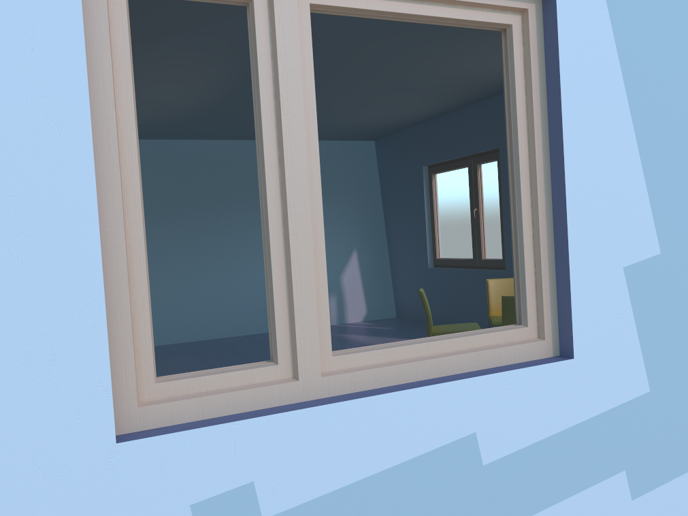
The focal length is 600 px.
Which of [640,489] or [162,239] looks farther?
[162,239]

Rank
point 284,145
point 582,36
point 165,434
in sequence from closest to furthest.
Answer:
point 165,434 → point 284,145 → point 582,36

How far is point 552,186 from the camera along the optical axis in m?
2.10

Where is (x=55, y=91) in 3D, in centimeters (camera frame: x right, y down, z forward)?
(-67, -39, 141)

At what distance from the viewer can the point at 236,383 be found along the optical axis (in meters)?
1.68

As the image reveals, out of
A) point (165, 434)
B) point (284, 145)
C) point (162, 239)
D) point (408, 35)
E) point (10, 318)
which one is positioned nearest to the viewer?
point (10, 318)

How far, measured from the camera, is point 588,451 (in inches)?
82.6

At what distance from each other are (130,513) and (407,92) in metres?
4.94

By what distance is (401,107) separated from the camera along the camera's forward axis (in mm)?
6400

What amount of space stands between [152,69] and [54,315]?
349 centimetres

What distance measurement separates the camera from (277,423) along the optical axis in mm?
1637

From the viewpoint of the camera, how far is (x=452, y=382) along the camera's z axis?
187 cm

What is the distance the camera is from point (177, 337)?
734cm

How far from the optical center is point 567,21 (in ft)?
6.70

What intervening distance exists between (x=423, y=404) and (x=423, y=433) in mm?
89

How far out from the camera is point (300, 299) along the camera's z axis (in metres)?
1.73

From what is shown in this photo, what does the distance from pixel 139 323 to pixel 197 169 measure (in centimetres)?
624

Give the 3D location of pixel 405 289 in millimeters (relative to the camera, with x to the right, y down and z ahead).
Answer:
(823, 425, 8111)

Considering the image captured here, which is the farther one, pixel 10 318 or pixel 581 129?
pixel 581 129

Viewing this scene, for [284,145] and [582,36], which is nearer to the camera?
[284,145]

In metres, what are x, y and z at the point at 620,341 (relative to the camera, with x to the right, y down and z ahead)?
(0.99, 0.30, 2.16)

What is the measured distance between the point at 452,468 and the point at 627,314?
87 cm

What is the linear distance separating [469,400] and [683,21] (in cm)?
165
